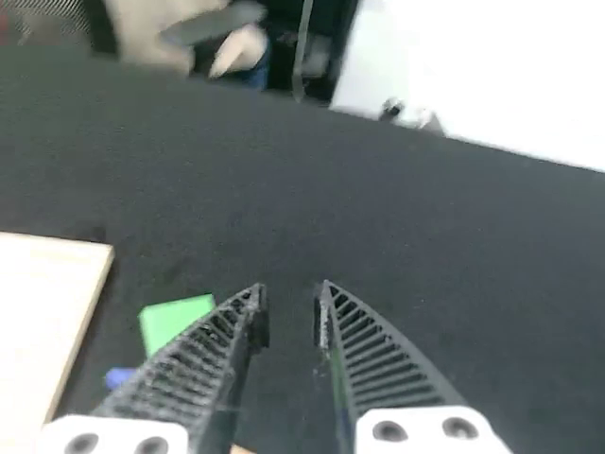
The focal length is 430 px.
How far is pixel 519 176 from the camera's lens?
389mm

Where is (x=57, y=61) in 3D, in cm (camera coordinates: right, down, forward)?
(-20.7, -13.8, 37.1)

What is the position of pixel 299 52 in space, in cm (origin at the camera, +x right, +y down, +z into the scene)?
(0.5, -47.8, 122.0)

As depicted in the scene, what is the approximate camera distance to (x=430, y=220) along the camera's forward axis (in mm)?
319

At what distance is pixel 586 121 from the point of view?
84.3 centimetres

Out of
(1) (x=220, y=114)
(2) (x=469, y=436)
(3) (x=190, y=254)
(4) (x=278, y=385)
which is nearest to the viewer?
(2) (x=469, y=436)

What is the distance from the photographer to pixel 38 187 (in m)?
0.267

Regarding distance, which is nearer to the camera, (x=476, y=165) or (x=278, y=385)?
(x=278, y=385)

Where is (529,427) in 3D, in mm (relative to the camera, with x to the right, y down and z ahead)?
(119, 105, 219)

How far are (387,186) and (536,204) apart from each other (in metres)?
0.134

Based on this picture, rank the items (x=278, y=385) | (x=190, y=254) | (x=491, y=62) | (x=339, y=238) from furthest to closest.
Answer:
(x=491, y=62) → (x=339, y=238) → (x=190, y=254) → (x=278, y=385)

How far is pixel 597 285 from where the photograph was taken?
1.009 ft

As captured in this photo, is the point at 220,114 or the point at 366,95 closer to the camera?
the point at 220,114

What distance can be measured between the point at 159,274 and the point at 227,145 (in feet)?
0.436

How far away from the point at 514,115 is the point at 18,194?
0.959m

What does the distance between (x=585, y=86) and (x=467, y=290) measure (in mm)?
762

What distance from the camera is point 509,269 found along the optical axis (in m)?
0.300

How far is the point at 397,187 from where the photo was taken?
0.340 meters

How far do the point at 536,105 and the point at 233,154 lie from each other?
2.664 ft

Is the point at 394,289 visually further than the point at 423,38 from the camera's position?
No

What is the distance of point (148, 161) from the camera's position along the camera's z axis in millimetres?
303

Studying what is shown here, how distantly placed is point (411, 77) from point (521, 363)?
1023mm

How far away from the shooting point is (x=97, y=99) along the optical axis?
1.126 ft
